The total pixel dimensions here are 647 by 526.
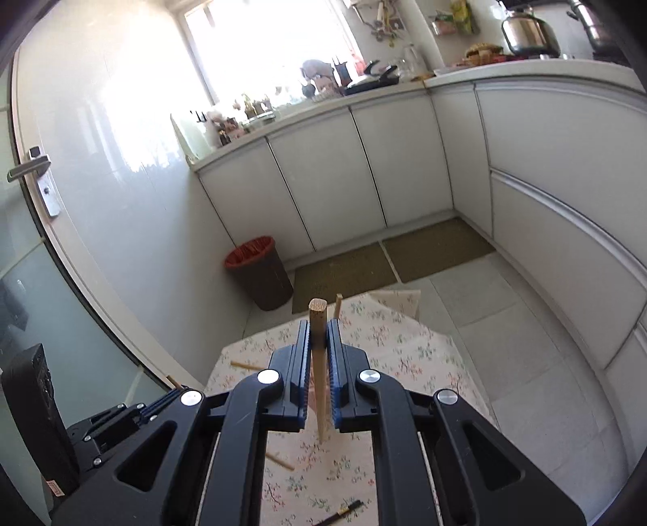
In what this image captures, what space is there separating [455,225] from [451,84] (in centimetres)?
75.6

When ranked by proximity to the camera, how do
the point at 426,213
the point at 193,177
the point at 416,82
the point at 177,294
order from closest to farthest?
the point at 177,294 < the point at 416,82 < the point at 193,177 < the point at 426,213

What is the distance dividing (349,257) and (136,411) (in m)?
1.24

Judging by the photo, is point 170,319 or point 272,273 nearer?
point 170,319

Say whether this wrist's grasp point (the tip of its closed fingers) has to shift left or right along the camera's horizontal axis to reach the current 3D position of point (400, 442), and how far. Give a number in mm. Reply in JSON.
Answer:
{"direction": "right", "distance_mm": 19}

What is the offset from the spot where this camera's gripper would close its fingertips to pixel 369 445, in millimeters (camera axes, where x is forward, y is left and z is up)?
(211, -84, -266)

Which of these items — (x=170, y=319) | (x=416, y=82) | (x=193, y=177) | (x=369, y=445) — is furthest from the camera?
(x=193, y=177)

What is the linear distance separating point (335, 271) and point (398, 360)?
2.735ft

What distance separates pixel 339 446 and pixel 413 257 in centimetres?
95.5

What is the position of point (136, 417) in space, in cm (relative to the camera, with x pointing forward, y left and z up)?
(13.4, 14.9, -12.2)

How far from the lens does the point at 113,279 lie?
51.9cm

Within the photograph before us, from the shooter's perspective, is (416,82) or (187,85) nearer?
(416,82)

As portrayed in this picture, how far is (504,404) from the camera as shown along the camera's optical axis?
46.2 cm

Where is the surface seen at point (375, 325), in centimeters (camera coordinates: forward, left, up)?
(56.2, -13.1, -13.5)

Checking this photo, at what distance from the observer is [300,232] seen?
4.207 ft

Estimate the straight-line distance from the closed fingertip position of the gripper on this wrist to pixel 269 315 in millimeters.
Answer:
1093

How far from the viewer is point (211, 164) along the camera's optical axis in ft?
3.48

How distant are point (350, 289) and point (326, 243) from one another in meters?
0.33

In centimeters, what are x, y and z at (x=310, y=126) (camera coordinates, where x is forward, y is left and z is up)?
(98.8, 3.7, 62.8)

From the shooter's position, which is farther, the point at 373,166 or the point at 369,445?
the point at 373,166

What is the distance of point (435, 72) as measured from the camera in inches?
36.35

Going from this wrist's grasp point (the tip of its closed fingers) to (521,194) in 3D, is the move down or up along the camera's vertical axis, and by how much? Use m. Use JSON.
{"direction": "up", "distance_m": 0.272}

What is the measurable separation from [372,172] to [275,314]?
82.1cm

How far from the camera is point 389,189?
1154 millimetres

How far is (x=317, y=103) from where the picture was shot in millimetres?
1310

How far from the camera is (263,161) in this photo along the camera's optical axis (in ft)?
3.51

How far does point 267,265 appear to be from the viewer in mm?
1087
